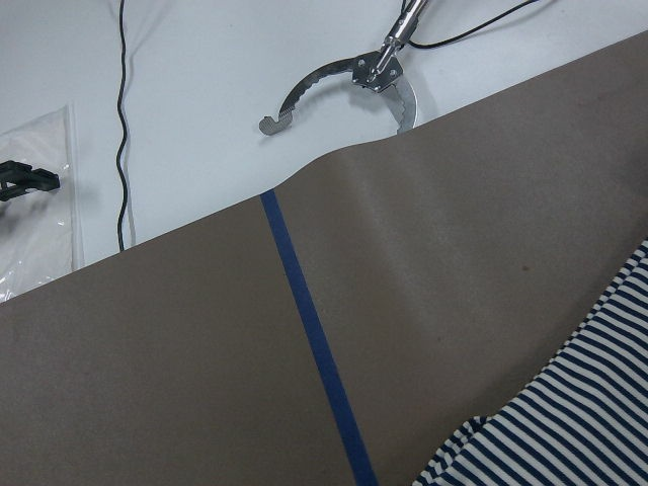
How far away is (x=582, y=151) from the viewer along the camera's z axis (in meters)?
0.279

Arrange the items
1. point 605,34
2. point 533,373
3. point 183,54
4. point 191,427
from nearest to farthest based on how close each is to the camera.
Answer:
point 533,373 < point 191,427 < point 605,34 < point 183,54

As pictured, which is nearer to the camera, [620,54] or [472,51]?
[620,54]

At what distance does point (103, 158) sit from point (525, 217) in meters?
0.437

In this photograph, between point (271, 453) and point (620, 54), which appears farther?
point (620, 54)

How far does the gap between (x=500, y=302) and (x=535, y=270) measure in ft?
0.086

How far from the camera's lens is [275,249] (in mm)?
297

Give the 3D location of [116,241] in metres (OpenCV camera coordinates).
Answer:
(-0.202, -0.004, 0.459)

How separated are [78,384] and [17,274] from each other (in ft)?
0.792

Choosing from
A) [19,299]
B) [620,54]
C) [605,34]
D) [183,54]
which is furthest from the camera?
[183,54]

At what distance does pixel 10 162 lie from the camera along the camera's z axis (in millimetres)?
445

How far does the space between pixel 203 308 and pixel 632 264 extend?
0.240 meters

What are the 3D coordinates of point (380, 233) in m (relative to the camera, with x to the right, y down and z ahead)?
(0.034, -0.007, 0.285)

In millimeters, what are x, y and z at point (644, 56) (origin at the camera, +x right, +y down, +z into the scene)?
(202, -120, 295)

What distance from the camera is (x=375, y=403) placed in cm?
24.5

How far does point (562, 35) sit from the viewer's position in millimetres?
449

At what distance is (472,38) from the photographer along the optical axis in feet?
1.548

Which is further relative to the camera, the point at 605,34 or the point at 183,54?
the point at 183,54

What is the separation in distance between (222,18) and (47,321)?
415 mm

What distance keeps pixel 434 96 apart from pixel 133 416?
37.0cm

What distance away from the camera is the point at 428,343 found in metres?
0.252

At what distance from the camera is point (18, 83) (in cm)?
60.1

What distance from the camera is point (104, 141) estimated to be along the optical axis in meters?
0.523
